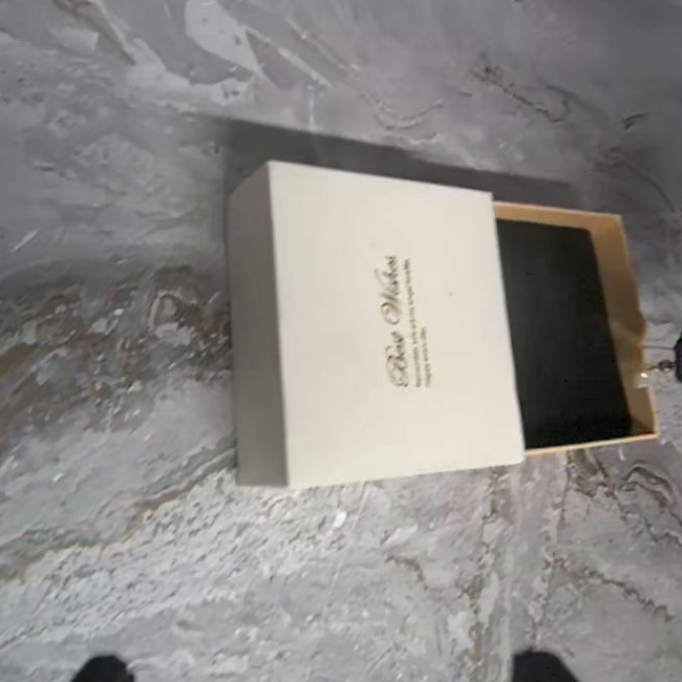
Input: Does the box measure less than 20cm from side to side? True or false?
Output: True.
